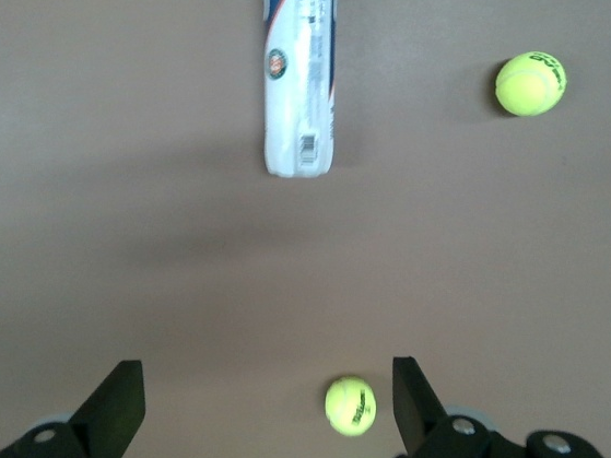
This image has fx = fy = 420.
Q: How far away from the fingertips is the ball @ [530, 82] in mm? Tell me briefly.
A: Around 412 millimeters to the ball @ [530, 82].
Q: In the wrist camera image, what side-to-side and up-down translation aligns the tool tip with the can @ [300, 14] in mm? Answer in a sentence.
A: Move the gripper 17 millimeters right and 220 millimeters up.
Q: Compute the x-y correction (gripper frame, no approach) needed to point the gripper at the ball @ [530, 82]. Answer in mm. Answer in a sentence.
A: The in-plane displacement from the gripper axis to the ball @ [530, 82] amounts to 253 millimeters right and 159 millimeters up.
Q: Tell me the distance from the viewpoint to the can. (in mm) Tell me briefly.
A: Somewhere near 409 millimeters.
